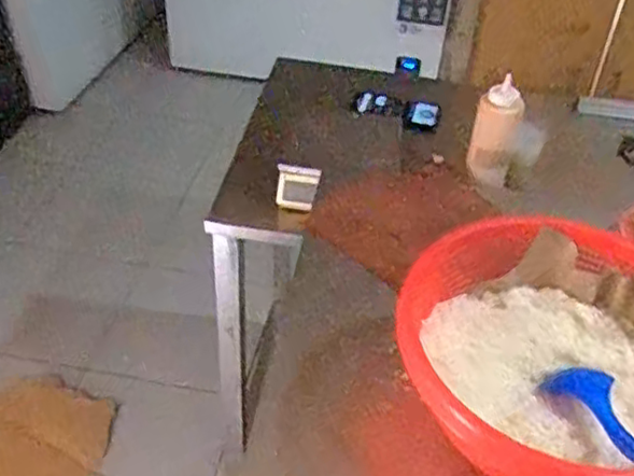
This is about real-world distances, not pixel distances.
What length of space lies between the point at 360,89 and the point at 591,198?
463 millimetres

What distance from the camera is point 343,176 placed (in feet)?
4.62

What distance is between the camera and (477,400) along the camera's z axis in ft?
2.18

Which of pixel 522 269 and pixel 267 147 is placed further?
pixel 267 147

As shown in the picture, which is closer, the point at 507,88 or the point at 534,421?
the point at 534,421

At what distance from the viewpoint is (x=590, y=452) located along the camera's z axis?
2.041 ft

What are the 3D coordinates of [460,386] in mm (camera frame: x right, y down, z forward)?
(133, 138, 672)

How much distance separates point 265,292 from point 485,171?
0.39m

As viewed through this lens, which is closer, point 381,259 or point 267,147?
point 381,259

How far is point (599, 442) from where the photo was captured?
0.63 metres

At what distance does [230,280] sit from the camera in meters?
1.13

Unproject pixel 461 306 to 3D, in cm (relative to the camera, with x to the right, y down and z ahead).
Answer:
(15.2, 7.2, 75.9)

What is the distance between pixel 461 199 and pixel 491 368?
0.45 meters

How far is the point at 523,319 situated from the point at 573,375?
0.08 m

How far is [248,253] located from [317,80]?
0.40 metres

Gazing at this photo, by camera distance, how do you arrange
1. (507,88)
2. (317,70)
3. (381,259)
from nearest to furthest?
1. (507,88)
2. (381,259)
3. (317,70)

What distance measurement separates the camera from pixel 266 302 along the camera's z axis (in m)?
1.15

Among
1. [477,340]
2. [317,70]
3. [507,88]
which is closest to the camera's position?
[477,340]

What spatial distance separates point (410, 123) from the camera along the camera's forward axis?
1.34m

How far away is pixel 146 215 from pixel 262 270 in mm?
422

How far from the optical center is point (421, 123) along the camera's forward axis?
4.384 feet

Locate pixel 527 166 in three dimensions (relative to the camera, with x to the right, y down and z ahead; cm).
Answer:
(32.5, -11.1, 110.9)

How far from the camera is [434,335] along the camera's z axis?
2.329ft
